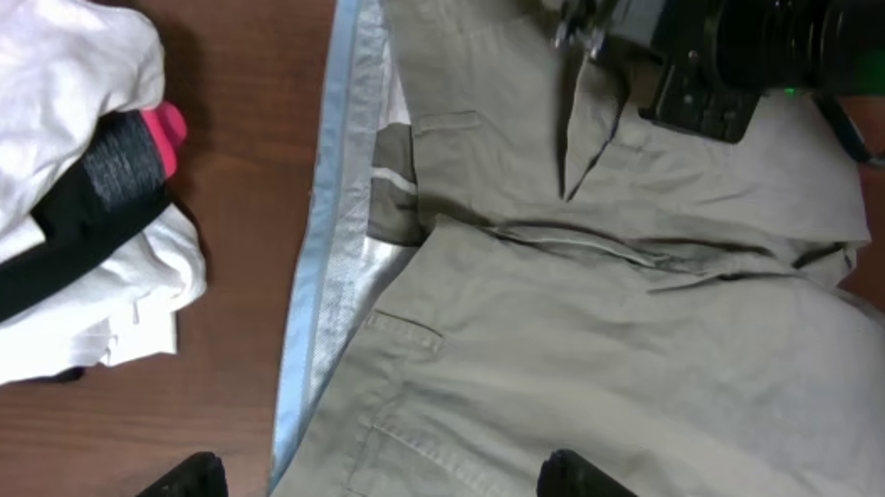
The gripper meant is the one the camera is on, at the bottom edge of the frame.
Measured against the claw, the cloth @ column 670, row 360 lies right.
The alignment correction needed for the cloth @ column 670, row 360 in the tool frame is 20.3 centimeters right and 14.5 centimeters down.
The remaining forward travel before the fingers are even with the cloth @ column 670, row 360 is 25.5 centimeters.
